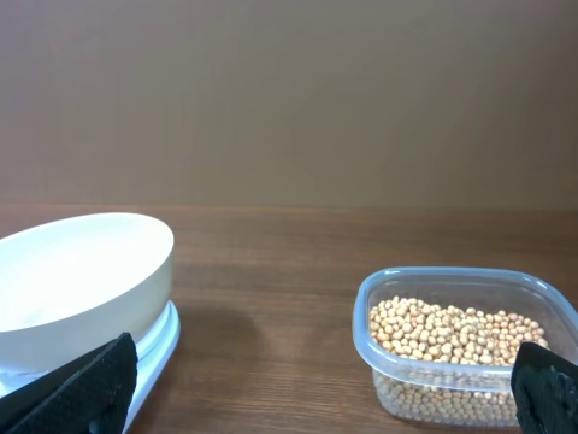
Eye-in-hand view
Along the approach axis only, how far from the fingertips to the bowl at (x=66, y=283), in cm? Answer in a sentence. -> Only counting the approach direction, the bowl at (x=66, y=283) is forward of the fingertip plane by 23.1 centimeters.
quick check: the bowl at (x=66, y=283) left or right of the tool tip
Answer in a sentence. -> In the photo, the bowl at (x=66, y=283) is found to the left of the gripper.
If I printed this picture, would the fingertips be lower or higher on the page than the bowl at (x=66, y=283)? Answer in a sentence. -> The fingertips are lower in the picture.
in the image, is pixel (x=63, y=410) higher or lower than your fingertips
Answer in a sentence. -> In the image, pixel (x=63, y=410) appears lower than the fingertips.
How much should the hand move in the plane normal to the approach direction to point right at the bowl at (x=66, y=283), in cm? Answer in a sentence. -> To center the bowl at (x=66, y=283) on the tool axis, the gripper moves 24.5 centimeters to the left and 13.7 centimeters down.
